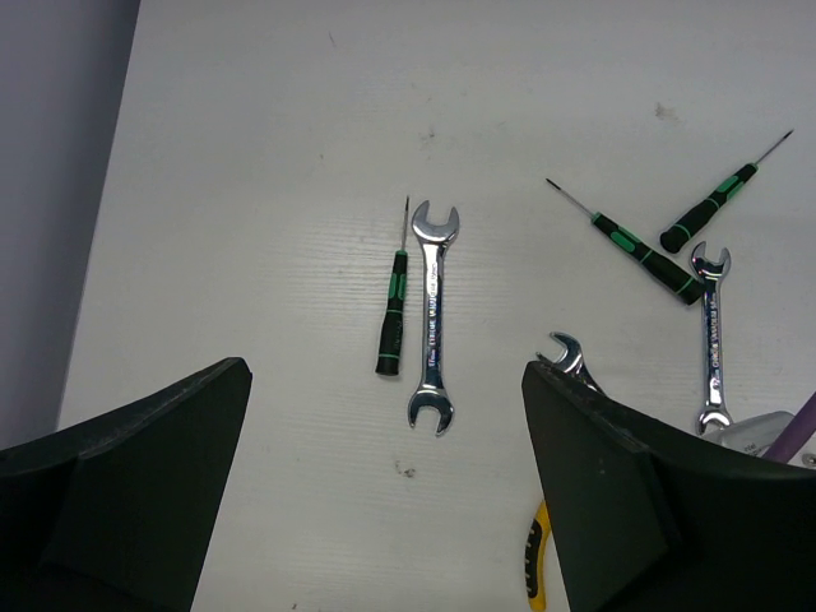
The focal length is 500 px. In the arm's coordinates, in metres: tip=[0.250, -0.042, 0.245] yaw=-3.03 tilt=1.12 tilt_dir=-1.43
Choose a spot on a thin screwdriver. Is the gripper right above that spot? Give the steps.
Thin screwdriver: pixel (393, 313)
Where the gripper would land: (412, 410)
Gap right in the image ≈ -0.015 m
Gap up in the image ≈ 0.073 m
Image right, in the arm's axes = (cos(yaw), sin(yaw)) = (cos(-3.03), sin(-3.03)) = (-0.994, -0.111)
Image up, in the arm's axes = (-sin(yaw), cos(yaw)) = (0.111, -0.994)
Move = gap right × image right + gap up × image up = -0.015 × (-0.994, -0.111) + 0.073 × (0.111, -0.994) = (0.023, -0.071) m
Goal = tip + move = (0.250, -0.042) + (0.023, -0.071) = (0.273, -0.113) m
Distance to move = √(0.023² + (-0.071)²) = 0.075 m
Lined up (within 0.02 m)? 0.075 ≥ 0.02, so no
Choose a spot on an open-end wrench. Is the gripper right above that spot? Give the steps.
Open-end wrench: pixel (432, 316)
Where the gripper would land: (412, 410)
Gap right in the image ≈ 0.015 m
Gap up in the image ≈ 0.071 m
Image right, in the arm's axes = (cos(yaw), sin(yaw)) = (cos(-3.03), sin(-3.03)) = (-0.994, -0.111)
Image up, in the arm's axes = (-sin(yaw), cos(yaw)) = (0.111, -0.994)
Move = gap right × image right + gap up × image up = 0.015 × (-0.994, -0.111) + 0.071 × (0.111, -0.994) = (-0.007, -0.072) m
Goal = tip + move = (0.250, -0.042) + (-0.007, -0.072) = (0.243, -0.114) m
Distance to move = √((-0.007)² + (-0.072)²) = 0.072 m
Lined up (within 0.02 m)? 0.072 ≥ 0.02, so no
